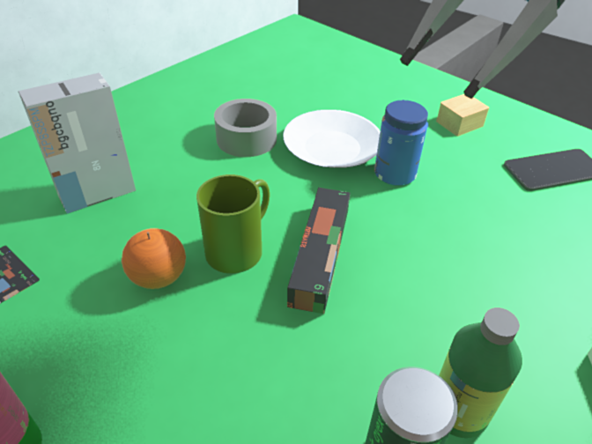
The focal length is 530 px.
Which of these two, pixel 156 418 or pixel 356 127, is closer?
pixel 156 418

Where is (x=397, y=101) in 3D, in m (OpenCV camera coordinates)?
(0.150, -0.177, 0.769)

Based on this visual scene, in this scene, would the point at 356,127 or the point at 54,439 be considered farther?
the point at 356,127

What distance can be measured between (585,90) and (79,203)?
2.538 metres

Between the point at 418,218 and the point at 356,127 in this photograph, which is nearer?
the point at 418,218

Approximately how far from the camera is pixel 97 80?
26.81 inches

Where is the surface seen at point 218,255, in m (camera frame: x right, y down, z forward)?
(-0.095, 0.042, 0.659)

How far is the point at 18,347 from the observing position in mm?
598

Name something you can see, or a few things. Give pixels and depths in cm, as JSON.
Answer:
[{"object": "plate", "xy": [332, 138], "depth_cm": 89.4}, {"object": "bottle", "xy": [482, 369], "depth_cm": 45.0}, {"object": "mug", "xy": [235, 230], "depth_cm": 62.7}, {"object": "phone", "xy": [554, 169], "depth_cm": 83.9}]

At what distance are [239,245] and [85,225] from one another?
0.237m

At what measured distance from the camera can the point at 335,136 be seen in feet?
2.946

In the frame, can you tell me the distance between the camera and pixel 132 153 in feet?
2.811

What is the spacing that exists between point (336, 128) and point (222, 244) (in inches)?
14.43

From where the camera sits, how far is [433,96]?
3.325 ft

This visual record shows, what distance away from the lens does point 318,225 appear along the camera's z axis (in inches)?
27.16

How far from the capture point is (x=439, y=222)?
75.5 centimetres

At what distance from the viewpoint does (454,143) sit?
901 millimetres

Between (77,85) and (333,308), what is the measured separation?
420 mm
